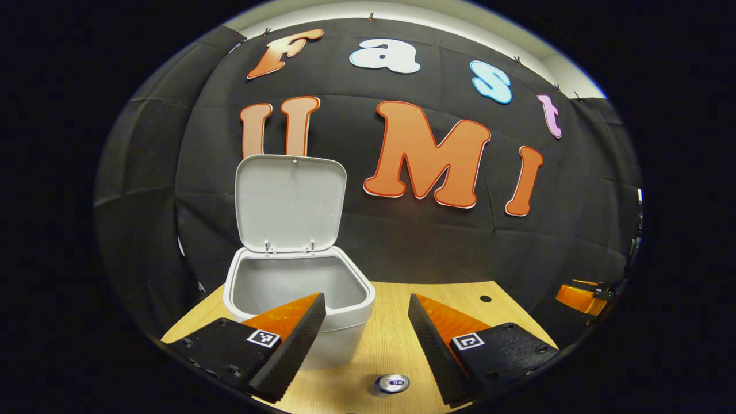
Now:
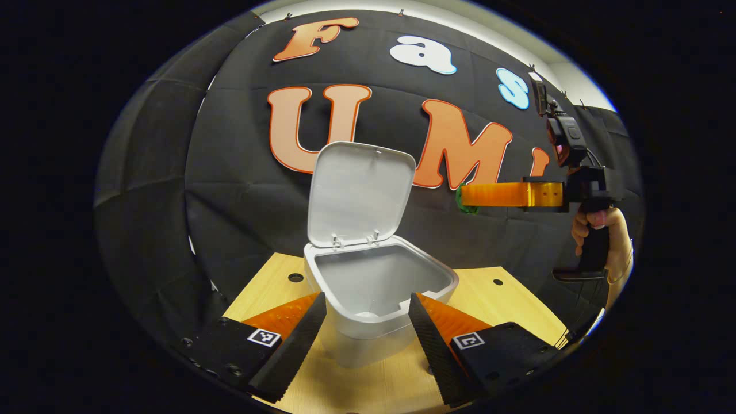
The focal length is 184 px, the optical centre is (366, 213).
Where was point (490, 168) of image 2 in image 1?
[464, 172]
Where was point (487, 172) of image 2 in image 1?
[461, 177]
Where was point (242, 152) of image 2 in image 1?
[220, 165]
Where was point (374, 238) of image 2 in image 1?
[310, 248]
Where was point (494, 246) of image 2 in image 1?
[481, 260]
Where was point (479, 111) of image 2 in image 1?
[448, 109]
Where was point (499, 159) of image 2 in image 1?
[475, 161]
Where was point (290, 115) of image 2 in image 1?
[256, 130]
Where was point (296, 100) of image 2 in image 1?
[260, 116]
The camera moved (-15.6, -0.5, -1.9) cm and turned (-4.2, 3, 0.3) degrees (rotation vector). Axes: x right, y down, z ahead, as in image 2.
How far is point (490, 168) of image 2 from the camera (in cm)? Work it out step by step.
Same point in image 1: (464, 172)
Lens distortion: too large to triangulate
Depth ≈ 52.3 cm
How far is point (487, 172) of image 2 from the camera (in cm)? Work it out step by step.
Same point in image 1: (461, 177)
Lens distortion: too large to triangulate
Depth ≈ 53.1 cm
